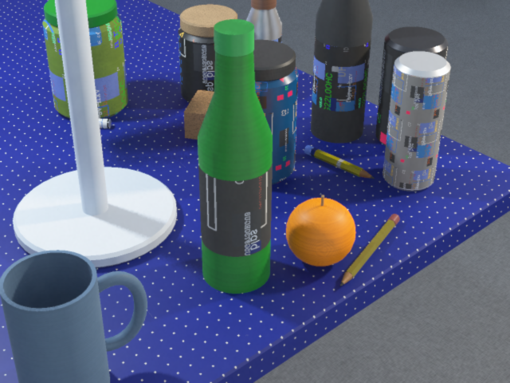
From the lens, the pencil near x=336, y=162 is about 890 millimetres away.
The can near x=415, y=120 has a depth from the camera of 808 millimetres.
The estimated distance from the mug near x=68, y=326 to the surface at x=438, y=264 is 1400 millimetres.
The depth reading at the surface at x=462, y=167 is 896 millimetres.
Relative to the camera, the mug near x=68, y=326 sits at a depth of 565 millimetres.
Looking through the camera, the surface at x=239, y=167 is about 653 millimetres away.
